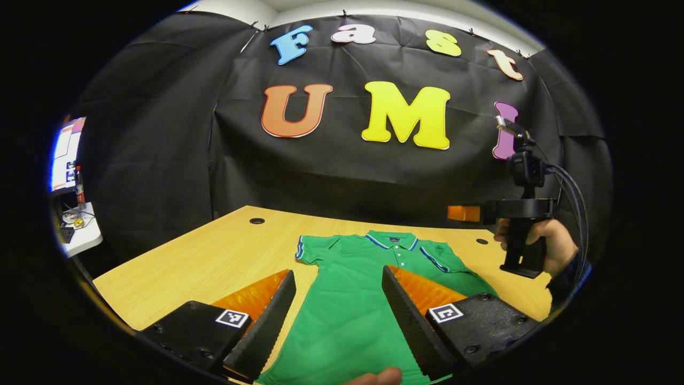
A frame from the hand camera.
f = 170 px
Looking through the camera, the spot at pixel (305, 305) is about twenty-one centimetres away.
The spot at pixel (348, 221) has a depth from the camera of fifty-seven centimetres.
Of the two, the spot at pixel (268, 309) and the spot at pixel (326, 121), the farther is the spot at pixel (326, 121).
Seen from the camera, the spot at pixel (207, 243) lies at a depth of thirty-one centimetres.
The distance from the camera to the spot at pixel (372, 173) is fifty-seven centimetres.
From the lens, the spot at pixel (311, 135) is about fifty-seven centimetres away.
